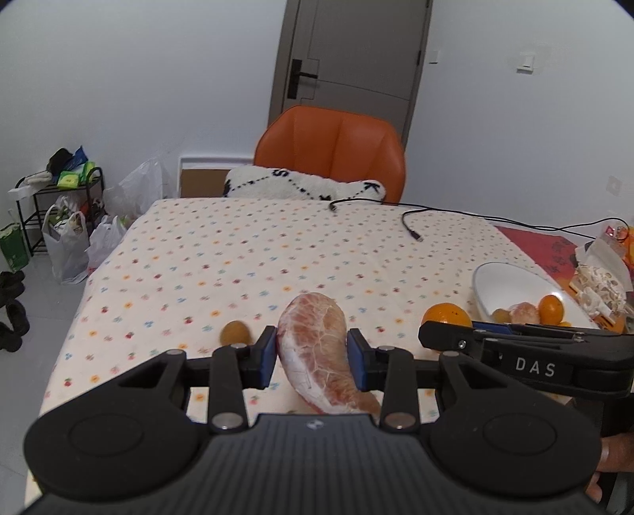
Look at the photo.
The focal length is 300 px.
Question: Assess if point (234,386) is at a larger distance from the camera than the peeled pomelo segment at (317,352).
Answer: No.

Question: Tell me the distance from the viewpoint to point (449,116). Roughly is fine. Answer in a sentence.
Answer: Looking through the camera, point (449,116) is about 1333 millimetres away.

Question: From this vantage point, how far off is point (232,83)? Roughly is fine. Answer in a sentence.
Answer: The distance from the camera to point (232,83) is 1350 millimetres.

